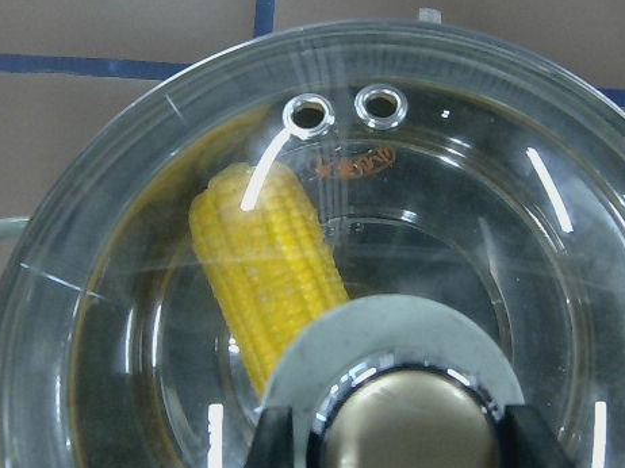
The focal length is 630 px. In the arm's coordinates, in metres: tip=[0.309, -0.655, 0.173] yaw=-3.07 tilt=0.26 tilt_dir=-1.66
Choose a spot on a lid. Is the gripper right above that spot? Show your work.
Lid: pixel (437, 198)
Where the gripper would land: (395, 438)
Error right in the image ≈ 0.030 m
Error up in the image ≈ 0.077 m
Image right, in the arm's axes = (cos(yaw), sin(yaw)) = (cos(-3.07), sin(-3.07)) = (-0.997, -0.072)
Image up, in the arm's axes = (-sin(yaw), cos(yaw)) = (0.072, -0.997)
Move = error right × image right + error up × image up = 0.030 × (-0.997, -0.072) + 0.077 × (0.072, -0.997) = (-0.024, -0.079) m
Goal = tip + move = (0.309, -0.655) + (-0.024, -0.079) = (0.285, -0.734) m
Length of the move = √((-0.024)² + (-0.079)²) = 0.083 m
Lined up (within 0.02 m)? 0.083 ≥ 0.02, so no
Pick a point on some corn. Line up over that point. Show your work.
Corn: pixel (267, 260)
Where the gripper would land: (395, 438)
Error right in the image ≈ -0.038 m
Error up in the image ≈ 0.051 m
Image right, in the arm's axes = (cos(yaw), sin(yaw)) = (cos(-3.07), sin(-3.07)) = (-0.997, -0.072)
Image up, in the arm's axes = (-sin(yaw), cos(yaw)) = (0.072, -0.997)
Move = error right × image right + error up × image up = -0.038 × (-0.997, -0.072) + 0.051 × (0.072, -0.997) = (0.042, -0.048) m
Goal = tip + move = (0.309, -0.655) + (0.042, -0.048) = (0.351, -0.703) m
Length of the move = √(0.042² + (-0.048)²) = 0.064 m
Lined up already (within 0.02 m)? 0.064 ≥ 0.02, so no
